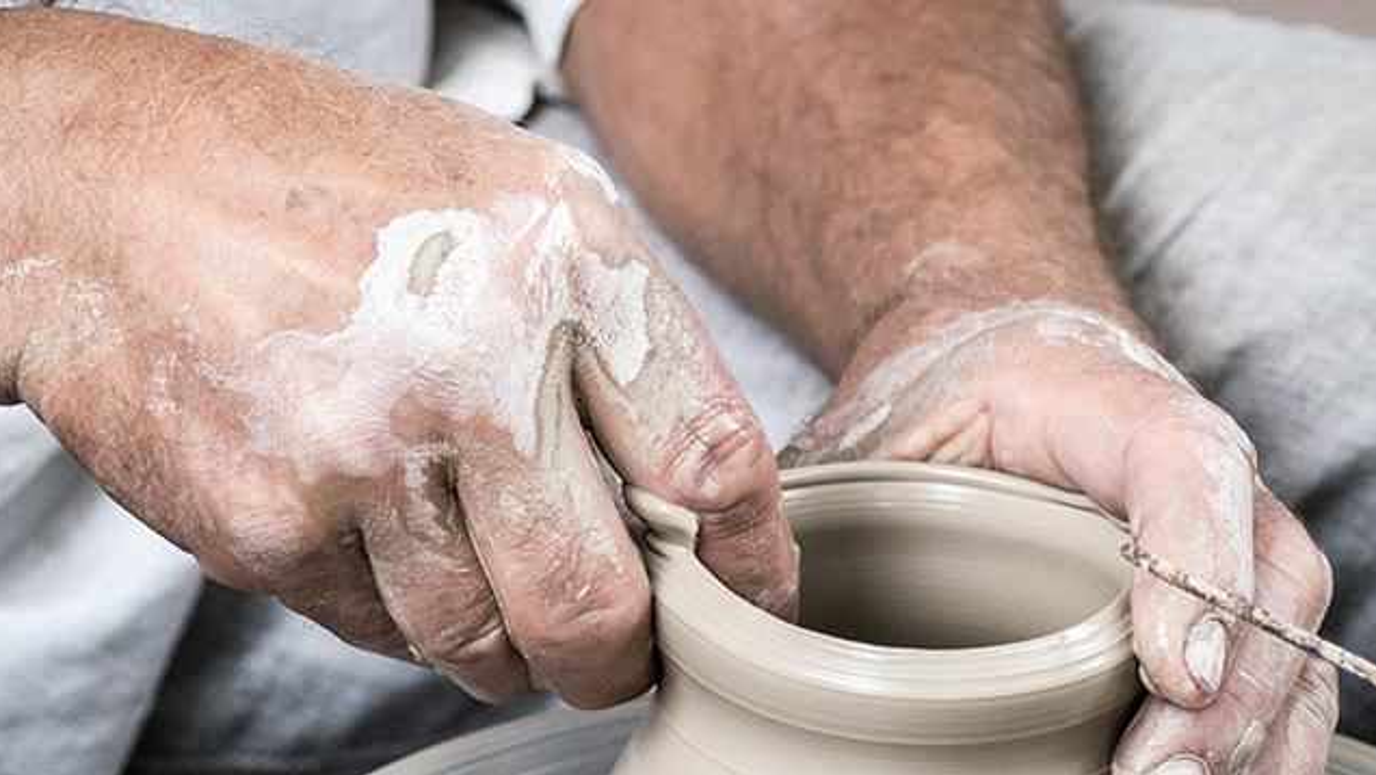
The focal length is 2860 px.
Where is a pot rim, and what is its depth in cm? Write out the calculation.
Position in the image: (872, 665)
Opposite edges: (652, 596), (1128, 600)
Span in pixels = sqrt((1128 - 652)**2 + (600 - 596)**2) = 476 px
Real span ~ 11.5 cm
Distance = focal length * real span / span in pixels = 2860 * 11.5 / 476 = 69.1 cm
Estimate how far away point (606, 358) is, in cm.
68.8
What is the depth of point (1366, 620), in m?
0.92
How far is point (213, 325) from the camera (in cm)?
68.4
